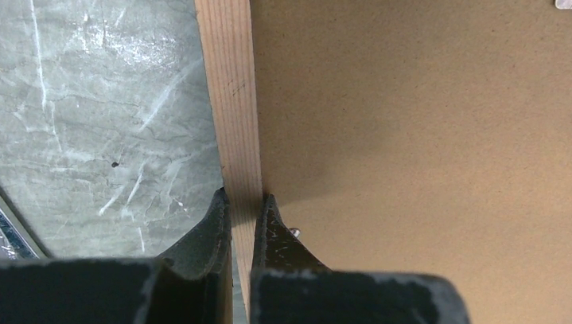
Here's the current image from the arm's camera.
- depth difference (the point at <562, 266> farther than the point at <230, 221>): 0.113 metres
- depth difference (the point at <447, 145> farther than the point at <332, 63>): 0.029 metres
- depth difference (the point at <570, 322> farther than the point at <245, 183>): 0.150 metres
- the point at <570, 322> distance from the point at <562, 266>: 0.097 metres
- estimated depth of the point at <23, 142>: 0.128 metres
